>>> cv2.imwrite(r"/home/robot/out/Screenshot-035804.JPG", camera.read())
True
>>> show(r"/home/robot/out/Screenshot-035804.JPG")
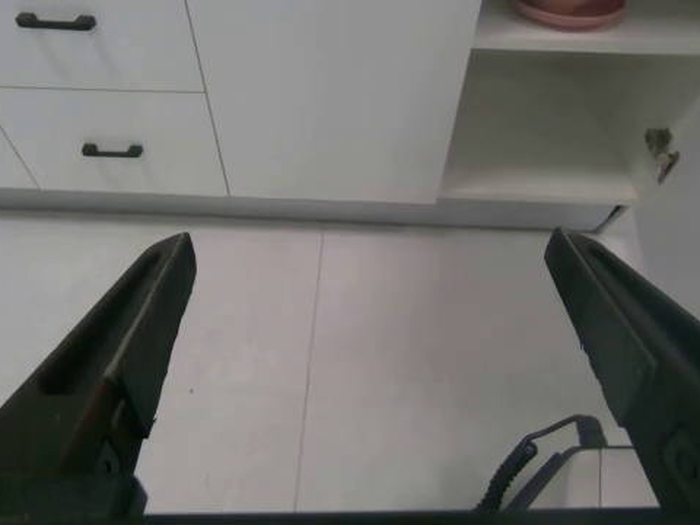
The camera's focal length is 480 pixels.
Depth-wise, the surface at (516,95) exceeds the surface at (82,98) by 37 centimetres.
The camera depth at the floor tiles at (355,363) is 80 centimetres.
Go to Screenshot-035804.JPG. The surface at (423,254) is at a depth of 95 centimetres.
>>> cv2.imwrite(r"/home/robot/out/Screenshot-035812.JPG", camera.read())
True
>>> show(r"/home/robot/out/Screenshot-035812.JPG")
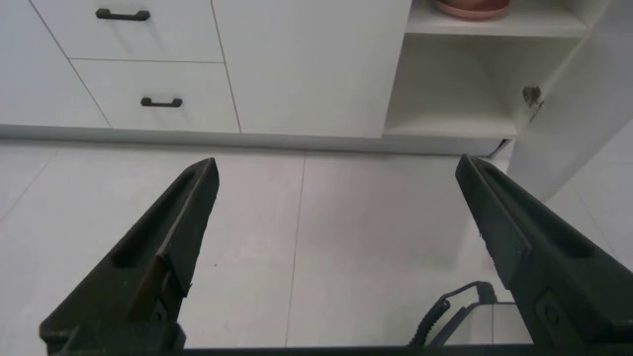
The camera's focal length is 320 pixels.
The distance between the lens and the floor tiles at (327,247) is 80 centimetres.
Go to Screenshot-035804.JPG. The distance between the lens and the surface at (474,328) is 85 centimetres.
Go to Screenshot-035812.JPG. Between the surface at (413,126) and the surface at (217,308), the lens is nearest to the surface at (217,308).
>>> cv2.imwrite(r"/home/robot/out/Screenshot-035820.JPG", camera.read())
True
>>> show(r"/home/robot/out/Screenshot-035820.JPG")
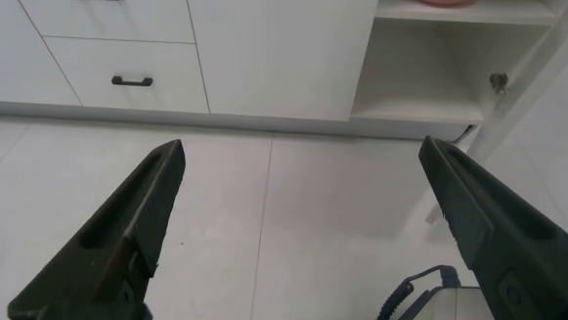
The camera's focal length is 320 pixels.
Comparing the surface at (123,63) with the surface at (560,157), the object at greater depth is the surface at (560,157).
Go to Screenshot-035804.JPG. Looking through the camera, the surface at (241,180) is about 86 centimetres away.
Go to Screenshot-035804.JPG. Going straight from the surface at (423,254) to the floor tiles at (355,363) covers 28 centimetres.
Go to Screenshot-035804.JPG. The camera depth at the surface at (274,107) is 74 centimetres.
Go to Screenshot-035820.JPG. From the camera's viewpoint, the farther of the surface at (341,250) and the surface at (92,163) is the surface at (92,163).
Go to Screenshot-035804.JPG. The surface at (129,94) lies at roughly 73 centimetres from the camera.
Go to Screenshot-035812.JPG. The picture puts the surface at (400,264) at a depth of 78 centimetres.
